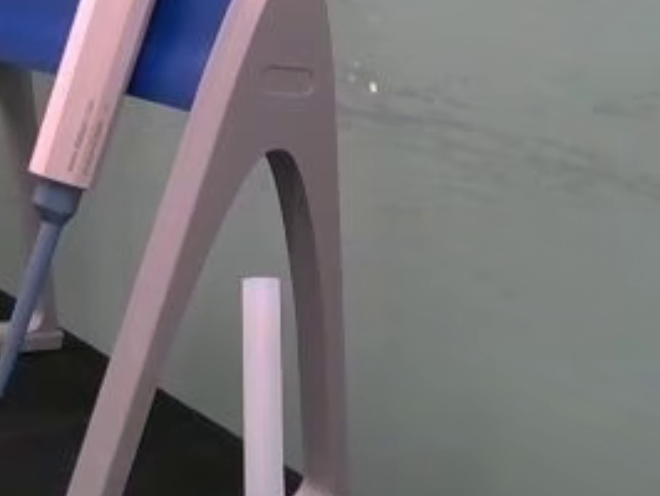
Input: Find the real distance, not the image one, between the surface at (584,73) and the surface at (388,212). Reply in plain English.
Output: Around 210 millimeters, point to point.
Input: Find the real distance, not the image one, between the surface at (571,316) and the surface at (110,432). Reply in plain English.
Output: Around 437 millimeters, point to point.
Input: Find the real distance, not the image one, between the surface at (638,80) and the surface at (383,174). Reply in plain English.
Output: Around 237 millimeters, point to point.
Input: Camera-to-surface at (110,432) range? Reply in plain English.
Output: Around 384 millimeters.
